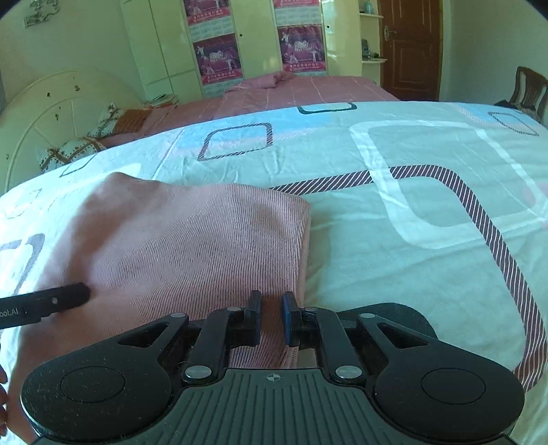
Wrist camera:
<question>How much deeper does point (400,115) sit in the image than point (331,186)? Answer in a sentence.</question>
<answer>Point (400,115) sits 10.6cm further back.</answer>
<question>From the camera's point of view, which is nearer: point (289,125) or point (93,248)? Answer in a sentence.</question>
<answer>That would be point (93,248).</answer>
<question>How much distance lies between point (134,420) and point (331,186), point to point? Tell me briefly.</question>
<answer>Approximately 24.4cm.</answer>
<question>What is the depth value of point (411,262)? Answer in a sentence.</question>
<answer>Point (411,262) sits about 17.3cm away.</answer>
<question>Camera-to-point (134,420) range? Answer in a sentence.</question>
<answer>It's roughly 3.6cm from the lens.</answer>
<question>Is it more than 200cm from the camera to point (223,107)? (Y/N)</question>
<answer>N</answer>
